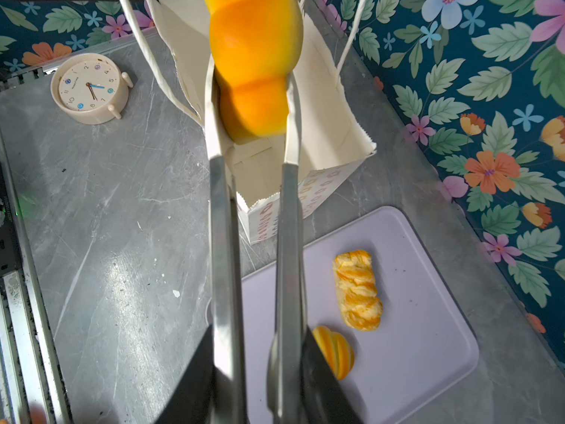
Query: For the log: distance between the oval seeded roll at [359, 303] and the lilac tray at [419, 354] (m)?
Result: 0.139
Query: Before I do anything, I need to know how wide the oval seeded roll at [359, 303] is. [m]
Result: 0.058
